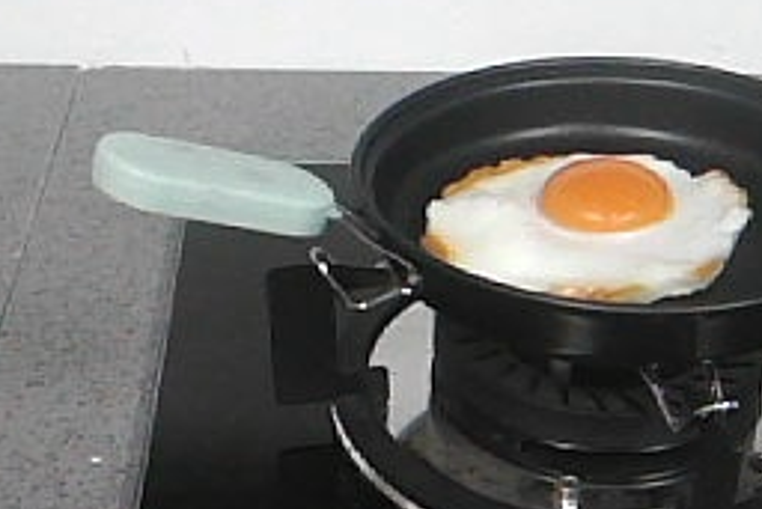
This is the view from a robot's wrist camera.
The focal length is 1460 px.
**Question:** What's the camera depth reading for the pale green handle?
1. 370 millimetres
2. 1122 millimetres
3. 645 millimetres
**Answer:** 1

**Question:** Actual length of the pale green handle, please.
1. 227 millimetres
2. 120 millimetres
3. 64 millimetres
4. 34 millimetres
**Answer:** 3

